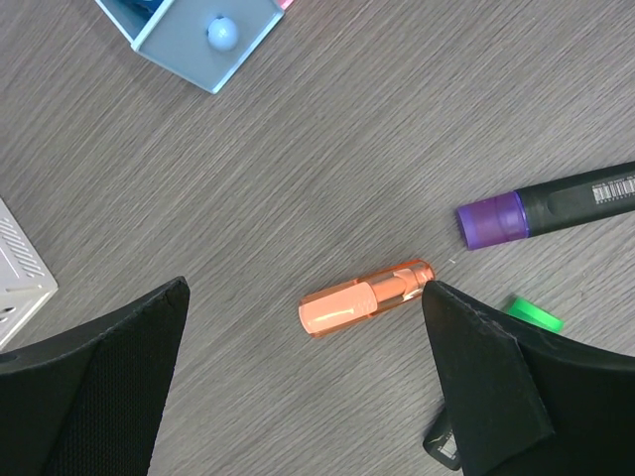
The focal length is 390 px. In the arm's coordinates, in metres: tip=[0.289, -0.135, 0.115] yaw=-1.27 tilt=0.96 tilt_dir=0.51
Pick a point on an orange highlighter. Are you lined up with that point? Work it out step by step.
Orange highlighter: pixel (365, 297)
Spot straight below the gripper: (355, 277)
Offset right in the picture: about 0.007 m
Offset up in the picture: about -0.012 m
Picture right, in the arm's axes = (cos(yaw), sin(yaw)) = (cos(-1.27), sin(-1.27)) = (0.296, -0.955)
Picture up, in the arm's axes = (-sin(yaw), cos(yaw)) = (0.955, 0.296)
Move = offset right * picture right + offset up * picture up = 0.007 * (0.296, -0.955) + (-0.012) * (0.955, 0.296) = (-0.009, -0.010) m
Goal = tip + move = (0.289, -0.135) + (-0.009, -0.010) = (0.280, -0.145) m
Length of the move = sqrt((-0.009)^2 + (-0.010)^2) = 0.013 m
Lined up (within 0.02 m)? 0.013 < 0.02, so yes
